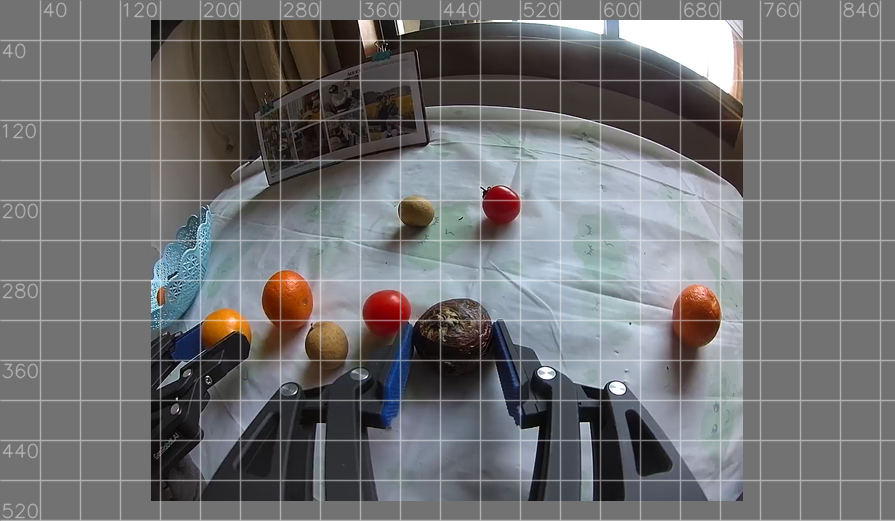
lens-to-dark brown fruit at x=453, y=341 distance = 10.4 cm
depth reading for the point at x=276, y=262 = 19.1 cm
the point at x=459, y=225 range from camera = 18.7 cm
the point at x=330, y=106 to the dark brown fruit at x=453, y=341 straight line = 35.3 cm
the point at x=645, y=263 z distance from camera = 13.7 cm
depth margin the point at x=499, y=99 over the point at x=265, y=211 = 26.1 cm
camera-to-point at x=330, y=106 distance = 27.0 cm
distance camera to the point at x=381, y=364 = 8.4 cm
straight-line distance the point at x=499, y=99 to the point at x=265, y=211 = 59.1 cm
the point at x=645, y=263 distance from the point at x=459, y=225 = 15.0 cm
